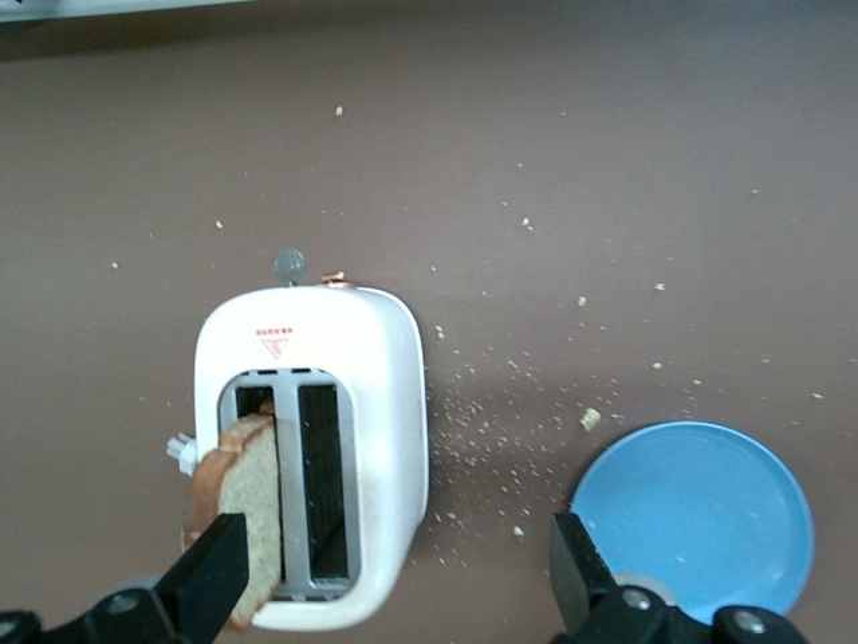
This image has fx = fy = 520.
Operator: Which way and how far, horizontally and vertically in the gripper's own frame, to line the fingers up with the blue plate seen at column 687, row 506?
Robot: 23.3 centimeters right, 12.0 centimeters down
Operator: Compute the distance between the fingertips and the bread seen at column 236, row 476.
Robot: 15.4 centimeters
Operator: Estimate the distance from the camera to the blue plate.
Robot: 45.3 centimeters
